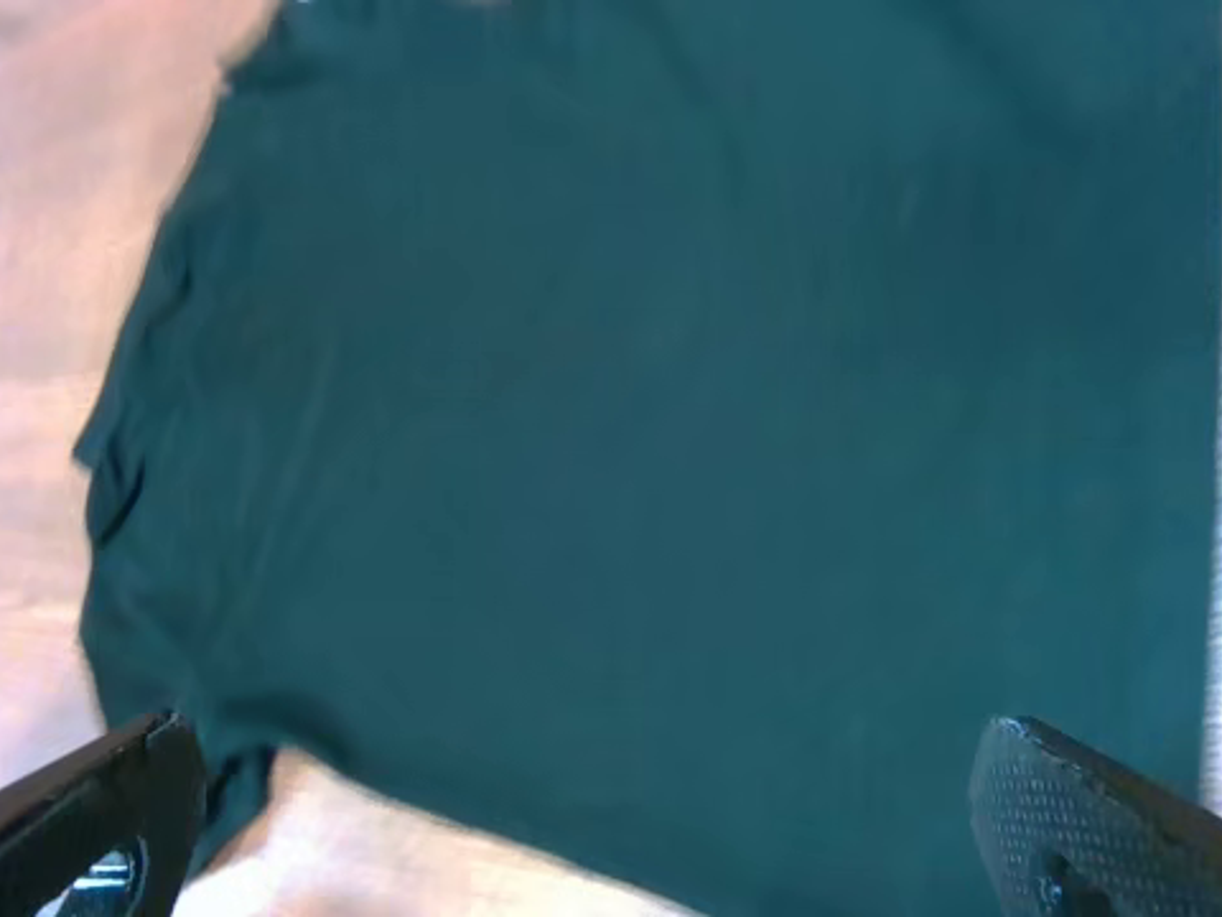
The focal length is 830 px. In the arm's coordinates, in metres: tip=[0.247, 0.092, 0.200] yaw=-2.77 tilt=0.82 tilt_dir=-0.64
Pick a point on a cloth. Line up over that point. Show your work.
Cloth: pixel (647, 447)
Going straight down, the gripper lands at: (905, 695)
Gap right in the image ~ -0.093 m
Gap up in the image ~ 0.096 m
Image right, in the arm's axes = (cos(yaw), sin(yaw)) = (cos(-2.77), sin(-2.77)) = (-0.932, -0.363)
Image up, in the arm's axes = (-sin(yaw), cos(yaw)) = (0.363, -0.932)
Move = gap right * image right + gap up * image up = -0.093 * (-0.932, -0.363) + 0.096 * (0.363, -0.932) = (0.122, -0.056) m
Goal = tip + move = (0.247, 0.092) + (0.122, -0.056) = (0.369, 0.036) m
Distance to move = sqrt(0.122**2 + (-0.056)**2) = 0.134 m
Lined up to begin with (within 0.02 m)? 0.134 >= 0.02, so no
